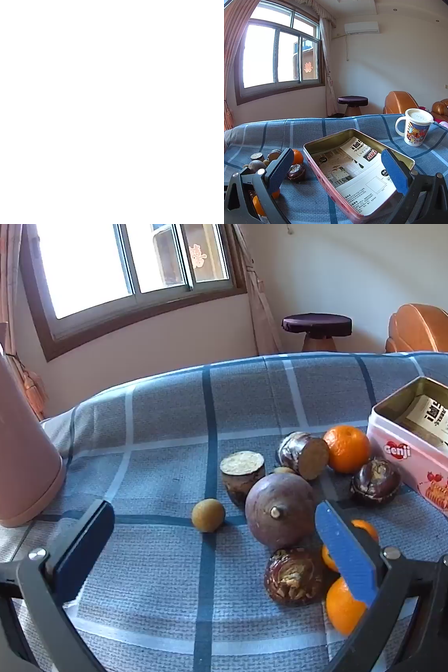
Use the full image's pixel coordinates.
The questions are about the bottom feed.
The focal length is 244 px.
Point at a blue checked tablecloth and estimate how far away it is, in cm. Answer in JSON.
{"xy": [161, 415], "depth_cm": 29.1}
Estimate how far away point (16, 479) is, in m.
0.203
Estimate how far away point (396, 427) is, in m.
0.165
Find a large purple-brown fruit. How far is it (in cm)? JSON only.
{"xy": [280, 510], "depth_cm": 13.1}
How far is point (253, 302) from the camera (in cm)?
202.8
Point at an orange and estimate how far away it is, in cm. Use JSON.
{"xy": [347, 449], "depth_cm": 18.5}
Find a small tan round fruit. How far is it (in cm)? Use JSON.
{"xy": [208, 515], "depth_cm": 17.3}
